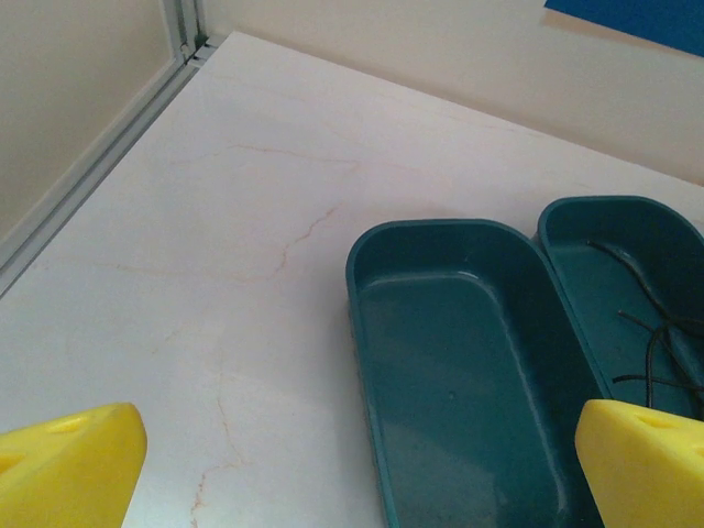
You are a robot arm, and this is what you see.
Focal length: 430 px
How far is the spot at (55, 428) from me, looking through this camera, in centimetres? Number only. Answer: 7.9
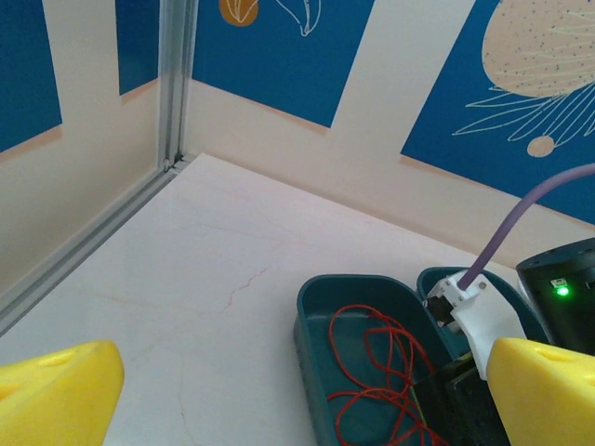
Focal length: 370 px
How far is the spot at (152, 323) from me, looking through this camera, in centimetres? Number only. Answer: 39.9
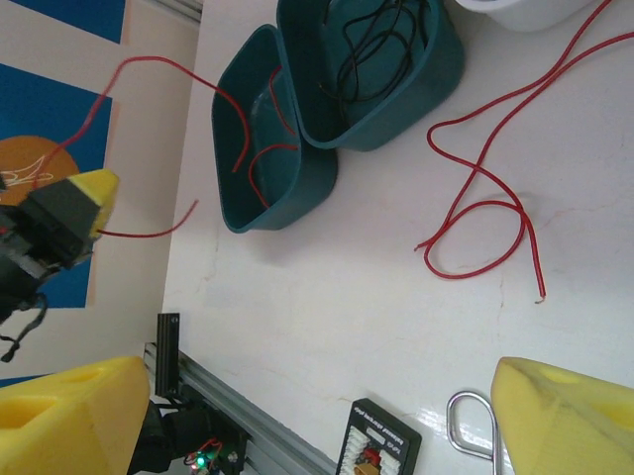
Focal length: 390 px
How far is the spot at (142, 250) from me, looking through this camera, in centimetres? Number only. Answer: 80.9
